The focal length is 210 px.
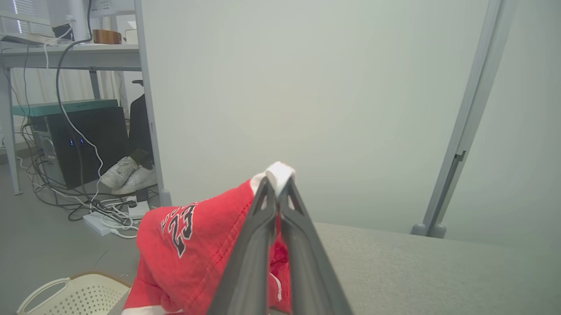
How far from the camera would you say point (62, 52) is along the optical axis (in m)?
0.75

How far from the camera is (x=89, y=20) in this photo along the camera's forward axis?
868mm

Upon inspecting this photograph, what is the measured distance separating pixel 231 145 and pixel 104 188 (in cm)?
98.2

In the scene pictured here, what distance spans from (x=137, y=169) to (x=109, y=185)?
20.2 cm

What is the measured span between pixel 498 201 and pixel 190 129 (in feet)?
3.45

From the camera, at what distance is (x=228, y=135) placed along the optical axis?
0.73 metres

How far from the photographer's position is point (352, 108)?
25.26 inches

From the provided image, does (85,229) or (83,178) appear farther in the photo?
(83,178)

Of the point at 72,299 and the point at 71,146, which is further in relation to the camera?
the point at 71,146

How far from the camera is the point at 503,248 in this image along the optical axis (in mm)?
430

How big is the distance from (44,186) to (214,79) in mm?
1426

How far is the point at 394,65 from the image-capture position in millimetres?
585

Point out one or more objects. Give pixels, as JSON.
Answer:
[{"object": "garment", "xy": [188, 245]}]

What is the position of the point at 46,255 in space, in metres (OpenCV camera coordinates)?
(-0.958, 0.359, 0.819)

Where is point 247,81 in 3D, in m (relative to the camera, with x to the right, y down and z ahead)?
(-0.102, -0.267, 0.662)

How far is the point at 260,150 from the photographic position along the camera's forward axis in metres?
0.73

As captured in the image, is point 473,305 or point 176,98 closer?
point 473,305

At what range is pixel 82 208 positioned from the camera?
1.12m
